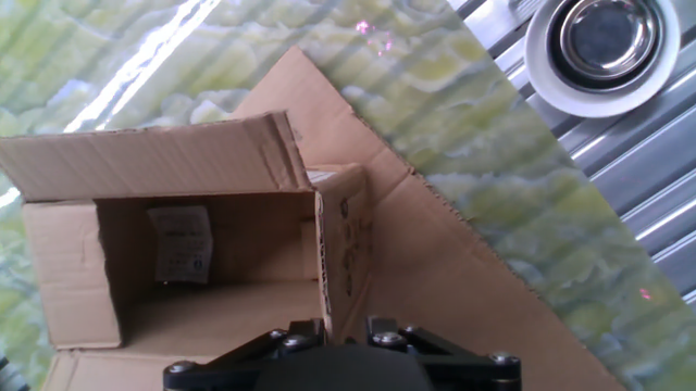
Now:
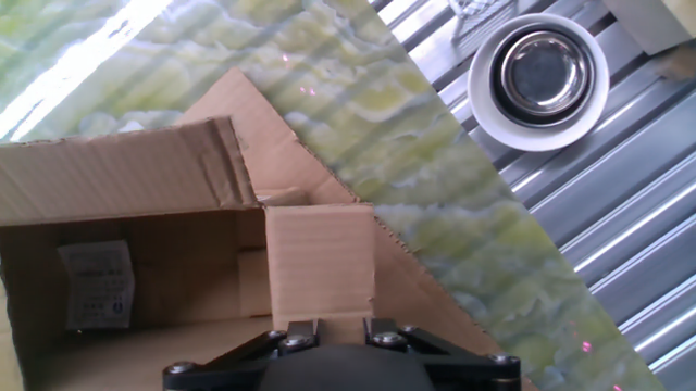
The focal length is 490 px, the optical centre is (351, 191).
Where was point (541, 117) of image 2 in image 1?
[602, 82]
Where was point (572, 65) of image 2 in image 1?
[638, 24]
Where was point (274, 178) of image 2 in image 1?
[331, 151]
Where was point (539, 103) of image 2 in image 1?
[602, 67]
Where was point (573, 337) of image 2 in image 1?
[633, 305]
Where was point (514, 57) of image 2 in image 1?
[574, 19]
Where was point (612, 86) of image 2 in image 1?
[684, 45]
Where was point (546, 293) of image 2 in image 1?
[605, 261]
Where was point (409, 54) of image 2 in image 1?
[464, 21]
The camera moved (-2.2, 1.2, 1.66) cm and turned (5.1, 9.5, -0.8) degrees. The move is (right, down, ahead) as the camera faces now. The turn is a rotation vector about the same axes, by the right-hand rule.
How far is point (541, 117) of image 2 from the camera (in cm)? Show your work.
Same point in image 1: (602, 82)
Lens distortion: small
Without the rotation = (602, 82) rotated by (-5.1, -9.5, 0.8) degrees = (505, 135)
Parallax in x = 505 - 541 = -36 px
Pixels from centre = 505 - 351 = 154 px
Depth = (focal length * move right - pixels from centre * move ahead) / parallax = (490 * (-2.2) - 154 * 1.66) / (-36) = (-1078 - 255.64) / (-36) = -1333.64 / (-36) = 37.0 cm
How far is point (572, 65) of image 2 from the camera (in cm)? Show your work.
Same point in image 1: (638, 24)
Lens distortion: small
Without the rotation = (638, 24) rotated by (-5.1, -9.5, 0.8) degrees = (534, 85)
Parallax in x = 534 - 572 = -38 px
Pixels from centre = 534 - 351 = 183 px
Depth = (focal length * move right - pixels from centre * move ahead) / parallax = (490 * (-2.2) - 183 * 1.66) / (-38) = (-1078 - 303.78) / (-38) = -1381.78 / (-38) = 36.4 cm
